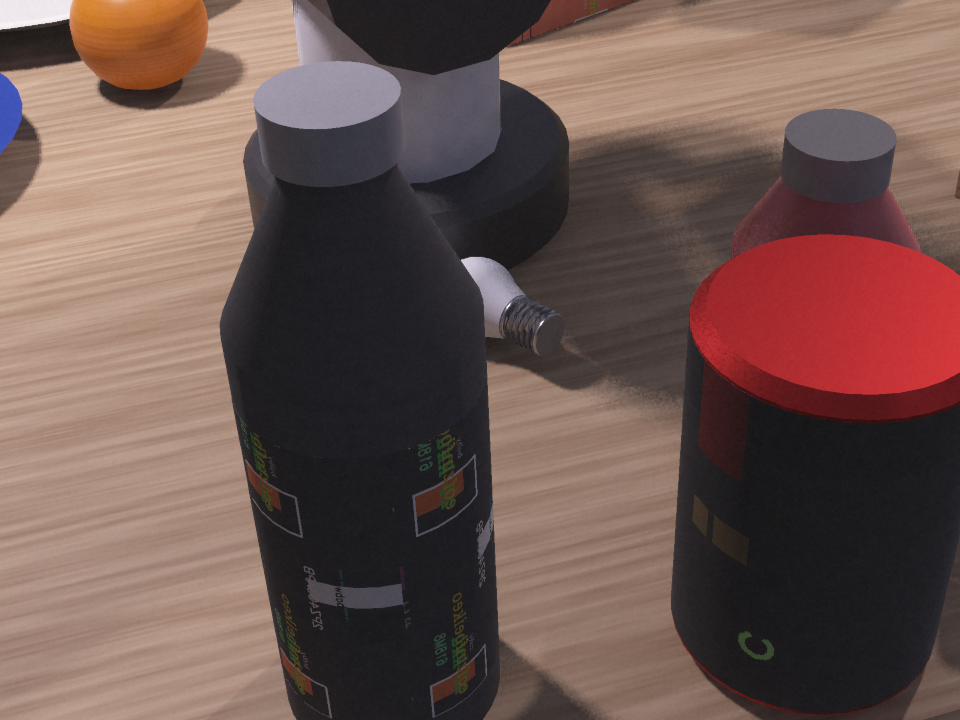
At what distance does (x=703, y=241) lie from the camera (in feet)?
1.854

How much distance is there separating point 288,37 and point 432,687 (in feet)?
1.513

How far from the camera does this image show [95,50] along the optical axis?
0.659 metres

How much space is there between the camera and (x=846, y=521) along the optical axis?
0.331 meters

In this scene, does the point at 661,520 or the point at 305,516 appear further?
the point at 661,520

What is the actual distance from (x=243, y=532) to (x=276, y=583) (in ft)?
0.325

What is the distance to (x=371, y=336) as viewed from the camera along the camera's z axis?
294 mm

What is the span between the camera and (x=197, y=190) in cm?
61.2

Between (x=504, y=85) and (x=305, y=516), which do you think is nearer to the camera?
(x=305, y=516)

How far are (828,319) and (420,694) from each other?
0.138m

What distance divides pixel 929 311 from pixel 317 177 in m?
0.152

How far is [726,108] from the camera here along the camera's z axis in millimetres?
654

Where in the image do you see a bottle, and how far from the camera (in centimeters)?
[363,414], 29.9 centimeters

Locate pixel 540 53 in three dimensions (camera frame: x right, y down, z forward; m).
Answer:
(0.030, -0.154, 0.707)

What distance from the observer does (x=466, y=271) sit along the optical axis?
319 millimetres

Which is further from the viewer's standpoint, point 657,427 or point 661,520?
point 657,427

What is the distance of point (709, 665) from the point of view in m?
0.383

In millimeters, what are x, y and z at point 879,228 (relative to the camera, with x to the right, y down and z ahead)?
(110, -36, 389)
